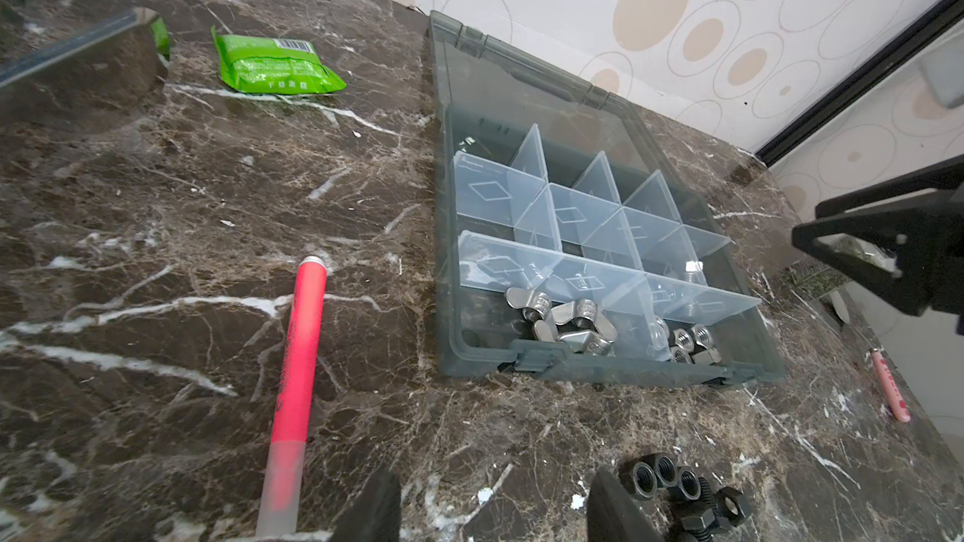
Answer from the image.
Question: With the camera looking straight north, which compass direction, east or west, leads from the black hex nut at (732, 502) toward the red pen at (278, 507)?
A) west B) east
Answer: A)

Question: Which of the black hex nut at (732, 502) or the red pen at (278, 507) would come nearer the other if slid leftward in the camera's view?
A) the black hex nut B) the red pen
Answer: A)

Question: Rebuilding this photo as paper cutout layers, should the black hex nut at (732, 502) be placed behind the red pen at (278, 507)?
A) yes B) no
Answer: A)

